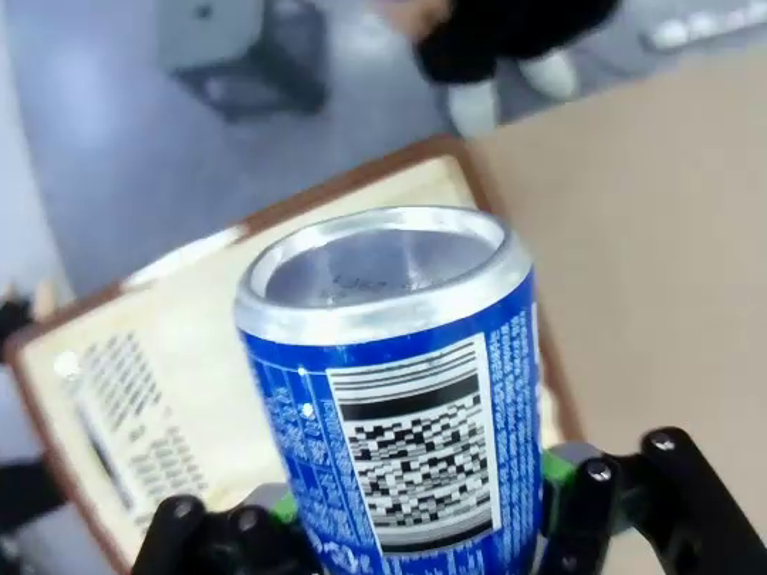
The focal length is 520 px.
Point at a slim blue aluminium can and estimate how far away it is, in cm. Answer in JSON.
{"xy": [385, 320], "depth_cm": 7.5}
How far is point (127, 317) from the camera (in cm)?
50.2
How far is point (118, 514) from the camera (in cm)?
37.5
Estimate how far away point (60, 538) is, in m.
1.680
